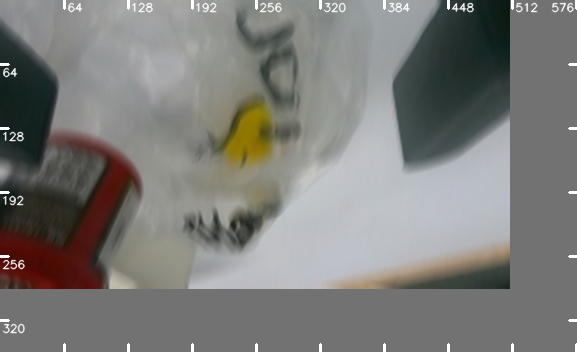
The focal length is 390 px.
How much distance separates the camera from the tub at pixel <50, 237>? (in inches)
6.1
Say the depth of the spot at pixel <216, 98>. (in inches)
7.1
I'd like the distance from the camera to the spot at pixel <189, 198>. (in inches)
9.8
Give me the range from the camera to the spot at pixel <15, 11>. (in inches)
10.0
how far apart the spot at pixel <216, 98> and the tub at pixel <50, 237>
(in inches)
3.6
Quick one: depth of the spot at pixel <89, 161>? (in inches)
7.2
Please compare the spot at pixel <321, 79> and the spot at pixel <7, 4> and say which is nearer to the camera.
spot at pixel <321, 79>
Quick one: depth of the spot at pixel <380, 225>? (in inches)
14.0
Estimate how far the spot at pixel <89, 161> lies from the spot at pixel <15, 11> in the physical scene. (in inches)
5.7
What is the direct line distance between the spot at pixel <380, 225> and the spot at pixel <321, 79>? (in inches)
9.2
